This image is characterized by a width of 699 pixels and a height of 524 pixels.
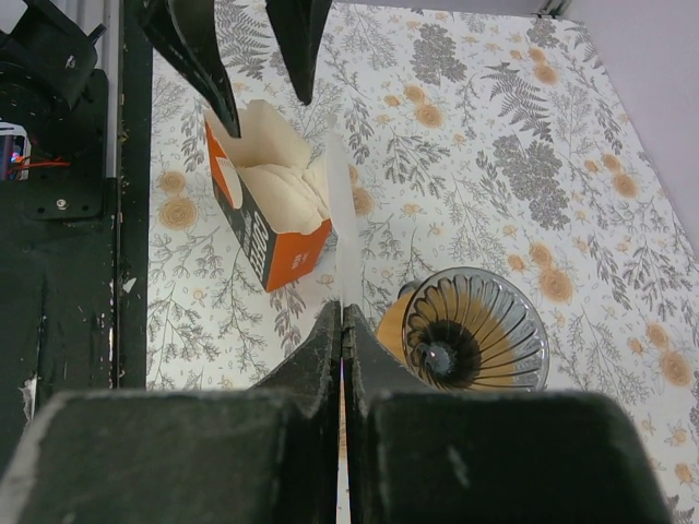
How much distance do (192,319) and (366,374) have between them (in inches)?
14.73

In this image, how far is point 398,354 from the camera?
33.4 centimetres

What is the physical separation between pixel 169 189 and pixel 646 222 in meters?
0.627

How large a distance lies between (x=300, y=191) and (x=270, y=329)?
14.6 cm

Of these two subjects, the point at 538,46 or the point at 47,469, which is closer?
the point at 47,469

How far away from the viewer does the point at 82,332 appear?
1.305 feet

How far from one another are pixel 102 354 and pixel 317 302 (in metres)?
0.210

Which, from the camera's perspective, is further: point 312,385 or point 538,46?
point 538,46

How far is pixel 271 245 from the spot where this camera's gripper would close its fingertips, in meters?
0.217

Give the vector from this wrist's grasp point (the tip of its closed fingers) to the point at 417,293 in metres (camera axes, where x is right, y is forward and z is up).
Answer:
(0.052, 0.153, -0.003)

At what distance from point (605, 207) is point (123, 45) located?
0.675 metres

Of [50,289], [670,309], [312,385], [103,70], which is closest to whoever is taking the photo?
[312,385]

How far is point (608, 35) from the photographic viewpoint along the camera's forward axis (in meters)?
0.700

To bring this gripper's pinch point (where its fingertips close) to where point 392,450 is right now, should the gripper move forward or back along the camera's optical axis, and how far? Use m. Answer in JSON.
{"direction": "back", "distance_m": 0.116}

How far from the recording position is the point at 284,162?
0.404 metres

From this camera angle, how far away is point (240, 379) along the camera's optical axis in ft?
1.348

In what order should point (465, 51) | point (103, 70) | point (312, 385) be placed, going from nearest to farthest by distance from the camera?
point (312, 385) < point (103, 70) < point (465, 51)

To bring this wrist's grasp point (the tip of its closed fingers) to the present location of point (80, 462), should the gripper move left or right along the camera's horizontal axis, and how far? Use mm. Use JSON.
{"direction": "left", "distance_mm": 17}

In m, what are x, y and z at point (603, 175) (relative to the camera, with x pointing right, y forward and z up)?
(0.369, 0.612, 0.127)

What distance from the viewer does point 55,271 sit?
0.411 m

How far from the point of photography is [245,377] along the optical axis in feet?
1.353

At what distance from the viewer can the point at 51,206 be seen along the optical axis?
0.428 meters

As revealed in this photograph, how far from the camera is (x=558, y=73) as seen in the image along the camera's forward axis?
681 millimetres

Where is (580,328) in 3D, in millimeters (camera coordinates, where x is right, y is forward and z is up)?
(277, 506, -77)

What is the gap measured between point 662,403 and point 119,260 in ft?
2.045

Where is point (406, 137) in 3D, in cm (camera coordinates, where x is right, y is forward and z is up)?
(7.9, 56.7, 16.8)

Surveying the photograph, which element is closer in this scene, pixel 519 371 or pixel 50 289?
pixel 519 371
